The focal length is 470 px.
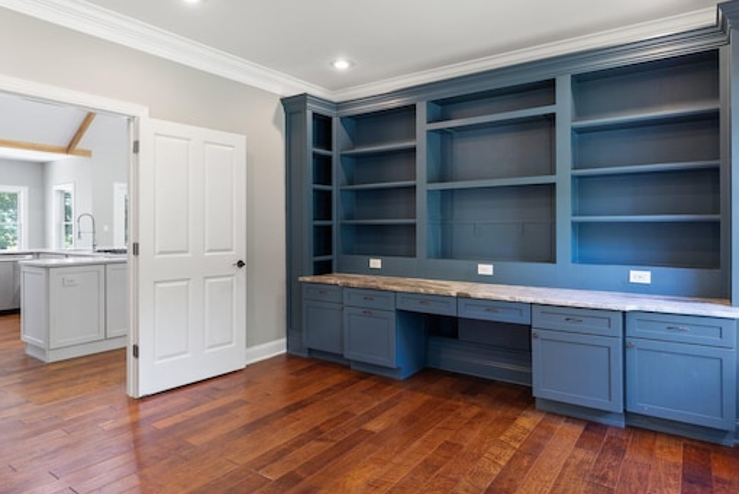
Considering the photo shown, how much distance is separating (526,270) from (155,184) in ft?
9.72

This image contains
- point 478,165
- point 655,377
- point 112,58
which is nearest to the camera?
point 655,377

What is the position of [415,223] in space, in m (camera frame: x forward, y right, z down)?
(4.47, 0.43, -0.22)

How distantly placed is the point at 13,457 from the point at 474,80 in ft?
13.2

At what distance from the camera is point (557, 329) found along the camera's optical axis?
316 cm

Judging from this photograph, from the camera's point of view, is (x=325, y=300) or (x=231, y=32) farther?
(x=325, y=300)

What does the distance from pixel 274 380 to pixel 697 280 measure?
318 cm

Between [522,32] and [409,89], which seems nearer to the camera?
[522,32]

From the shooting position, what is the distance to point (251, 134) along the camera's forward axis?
4.44 meters

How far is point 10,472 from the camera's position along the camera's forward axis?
2.54 meters

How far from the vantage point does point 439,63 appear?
164 inches

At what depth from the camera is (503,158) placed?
4051 mm

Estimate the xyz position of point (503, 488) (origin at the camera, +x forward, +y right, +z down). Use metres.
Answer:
(2.35, 0.65, 1.17)

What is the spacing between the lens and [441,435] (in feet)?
9.65

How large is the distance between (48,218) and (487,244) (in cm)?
895

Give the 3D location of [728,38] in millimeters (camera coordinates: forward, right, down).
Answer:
(2842, 2201, -1282)

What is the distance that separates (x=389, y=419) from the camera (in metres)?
3.18

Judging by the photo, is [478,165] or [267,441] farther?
[478,165]

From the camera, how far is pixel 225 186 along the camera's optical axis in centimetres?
409

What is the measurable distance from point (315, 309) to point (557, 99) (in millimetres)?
2720

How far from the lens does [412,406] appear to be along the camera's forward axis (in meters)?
3.42

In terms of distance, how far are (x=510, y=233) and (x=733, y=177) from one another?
1616 mm

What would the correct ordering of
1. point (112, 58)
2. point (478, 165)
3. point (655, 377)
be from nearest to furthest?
point (655, 377) → point (112, 58) → point (478, 165)
